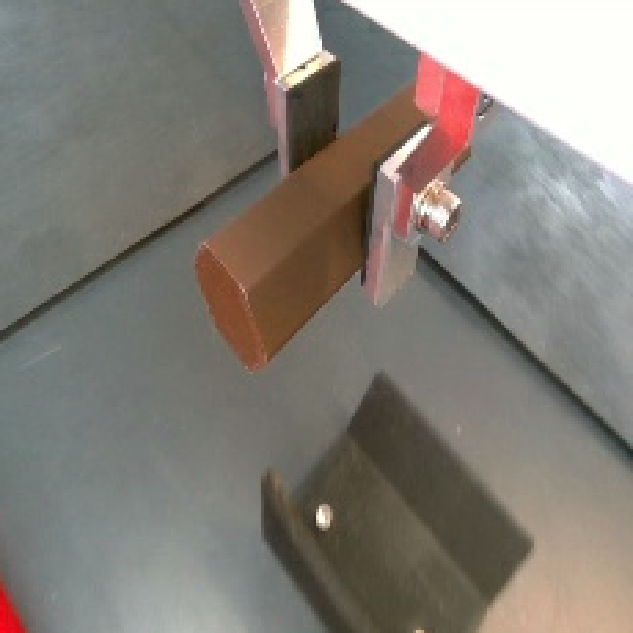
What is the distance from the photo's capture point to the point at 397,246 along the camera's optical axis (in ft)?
0.42

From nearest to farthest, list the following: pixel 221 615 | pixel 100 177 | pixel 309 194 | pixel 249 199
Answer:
pixel 309 194
pixel 221 615
pixel 100 177
pixel 249 199

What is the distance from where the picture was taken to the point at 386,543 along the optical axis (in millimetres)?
267

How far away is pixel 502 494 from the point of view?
29.6cm

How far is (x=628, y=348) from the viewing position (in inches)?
12.44

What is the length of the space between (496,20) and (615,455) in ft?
1.10

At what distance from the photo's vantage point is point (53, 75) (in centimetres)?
31.7

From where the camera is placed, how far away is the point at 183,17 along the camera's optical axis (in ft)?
1.21

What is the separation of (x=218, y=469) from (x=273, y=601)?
7.2 cm

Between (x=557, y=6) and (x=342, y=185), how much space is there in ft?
0.24

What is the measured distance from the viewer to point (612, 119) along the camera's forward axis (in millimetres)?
62

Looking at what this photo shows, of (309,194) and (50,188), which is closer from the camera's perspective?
(309,194)

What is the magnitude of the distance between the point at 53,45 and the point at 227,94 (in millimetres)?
137

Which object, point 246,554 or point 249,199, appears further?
point 249,199

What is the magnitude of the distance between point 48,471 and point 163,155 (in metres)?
0.20

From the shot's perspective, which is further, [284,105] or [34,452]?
[34,452]

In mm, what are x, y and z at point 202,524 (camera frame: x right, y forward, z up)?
(-72, 268, -98)

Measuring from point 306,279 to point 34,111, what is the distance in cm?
29.5

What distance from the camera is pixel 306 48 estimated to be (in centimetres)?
13.4

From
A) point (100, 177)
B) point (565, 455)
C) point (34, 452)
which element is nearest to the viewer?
point (34, 452)

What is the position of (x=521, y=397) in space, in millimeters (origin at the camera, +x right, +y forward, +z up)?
(160, 335, -48)

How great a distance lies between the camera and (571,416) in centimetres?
33.0

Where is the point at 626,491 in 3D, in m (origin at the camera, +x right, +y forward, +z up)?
(0.223, 0.306, -0.095)
